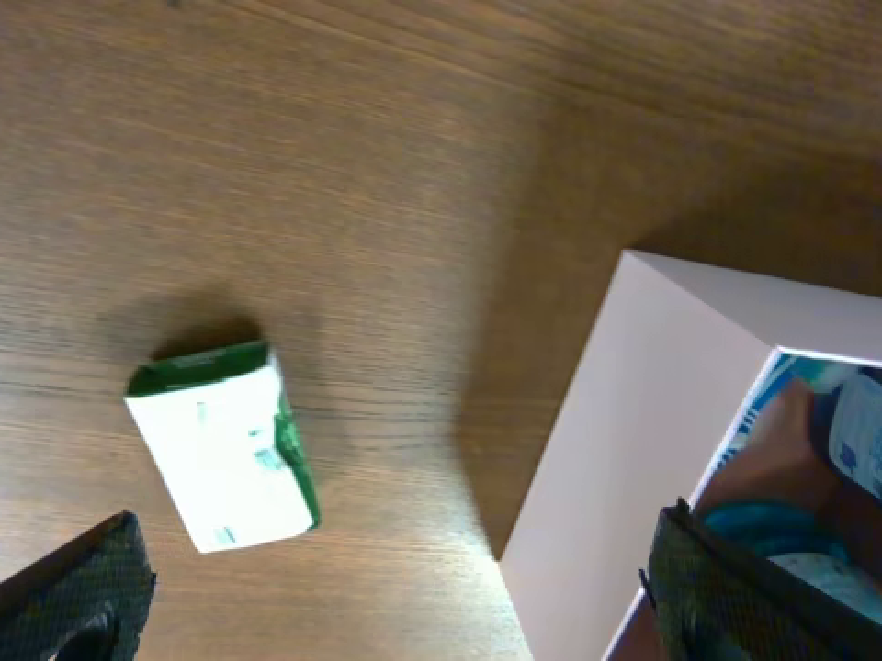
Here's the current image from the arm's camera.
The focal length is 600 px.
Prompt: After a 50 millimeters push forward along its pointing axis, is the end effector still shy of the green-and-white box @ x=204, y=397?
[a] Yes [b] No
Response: a

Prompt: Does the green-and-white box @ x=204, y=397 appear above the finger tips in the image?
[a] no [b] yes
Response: b

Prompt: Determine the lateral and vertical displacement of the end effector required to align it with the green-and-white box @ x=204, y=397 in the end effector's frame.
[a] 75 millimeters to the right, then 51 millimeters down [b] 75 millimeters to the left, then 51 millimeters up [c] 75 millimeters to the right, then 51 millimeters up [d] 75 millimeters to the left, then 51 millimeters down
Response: d

